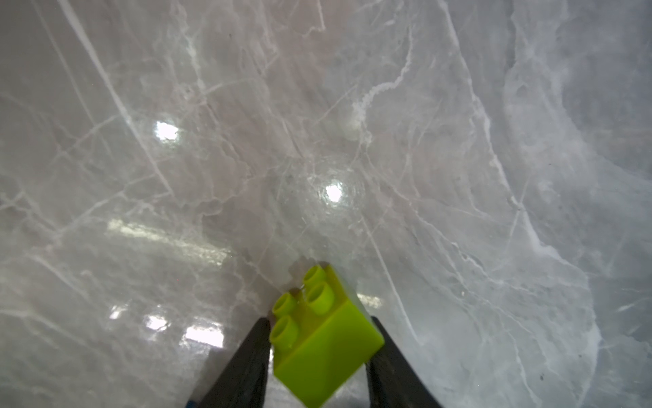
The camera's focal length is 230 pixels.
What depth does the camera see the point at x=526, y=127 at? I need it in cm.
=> Approximately 11.0 cm
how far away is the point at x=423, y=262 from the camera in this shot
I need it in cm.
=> Approximately 10.9 cm
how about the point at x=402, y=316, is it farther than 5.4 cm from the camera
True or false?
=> True
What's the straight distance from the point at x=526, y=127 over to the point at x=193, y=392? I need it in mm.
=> Approximately 191 mm
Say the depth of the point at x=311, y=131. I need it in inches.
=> Approximately 3.8 in
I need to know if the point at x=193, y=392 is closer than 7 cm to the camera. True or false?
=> False
